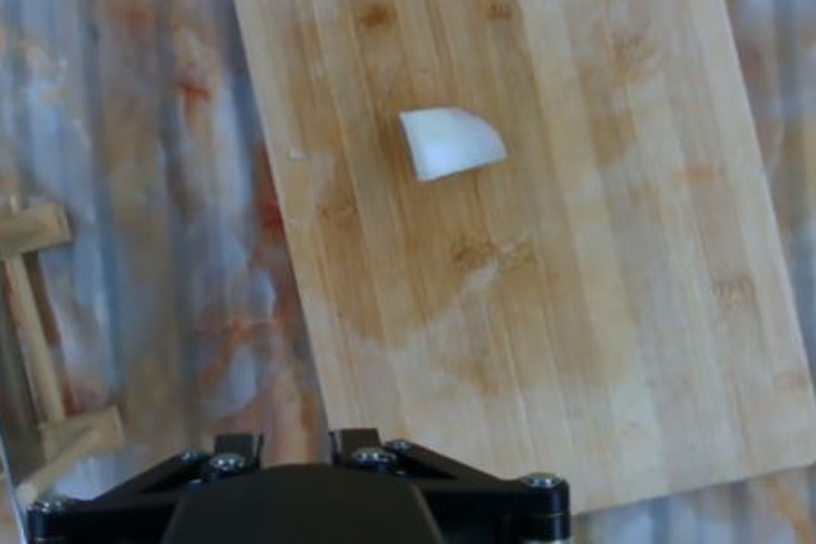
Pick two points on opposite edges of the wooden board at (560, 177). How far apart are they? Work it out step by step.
Actual size ≈ 23.0 cm
Edges: (289, 238), (753, 134)
Apparent size = √((753 - 289)² + (238 - 134)²) = 476 px
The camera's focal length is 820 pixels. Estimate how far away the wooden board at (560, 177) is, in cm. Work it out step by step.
Distance from the camera = focal length × actual size / apparent size = 820 × 23.0 / 476 = 39.6 cm
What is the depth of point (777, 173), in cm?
41.0
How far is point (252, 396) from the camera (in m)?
0.425
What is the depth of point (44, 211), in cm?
42.0
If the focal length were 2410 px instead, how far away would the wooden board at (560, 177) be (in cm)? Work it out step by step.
Distance from the camera = focal length × actual size / apparent size = 2410 × 23.0 / 476 = 116.4 cm
